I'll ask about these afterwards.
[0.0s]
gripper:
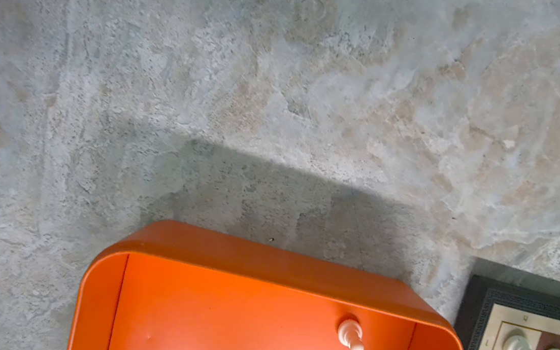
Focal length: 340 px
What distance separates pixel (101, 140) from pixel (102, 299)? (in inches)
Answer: That's roughly 3.2 inches.
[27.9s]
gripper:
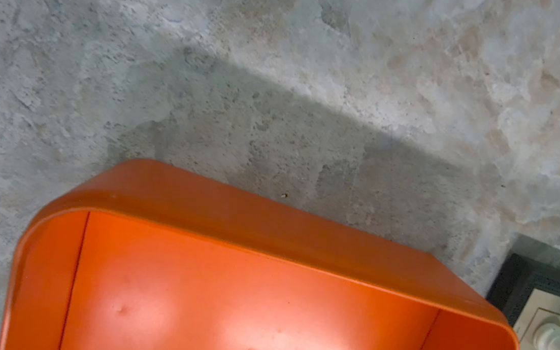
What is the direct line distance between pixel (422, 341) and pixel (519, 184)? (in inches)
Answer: It's about 3.9 inches.
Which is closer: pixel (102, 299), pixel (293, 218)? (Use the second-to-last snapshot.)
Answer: Pixel (102, 299) is nearer.
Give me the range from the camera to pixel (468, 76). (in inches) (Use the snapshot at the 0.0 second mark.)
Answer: Estimated at 8.2 inches.
